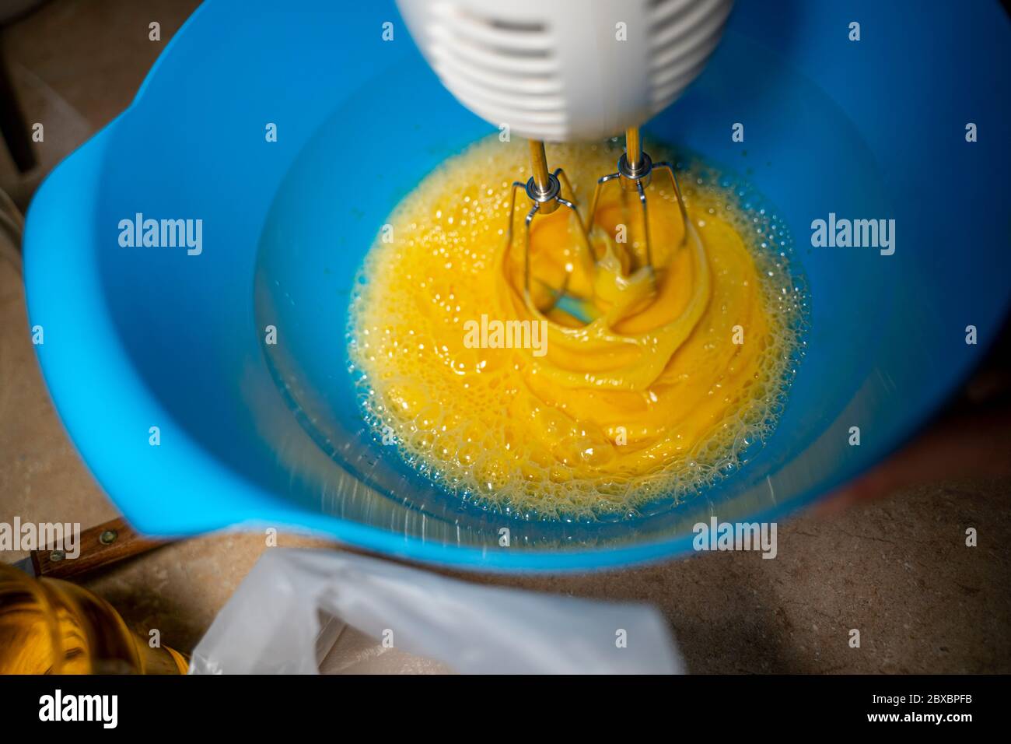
How far does the camera sit from the wooden handle (m)? Reply in plain English.
0.618 m from the camera.
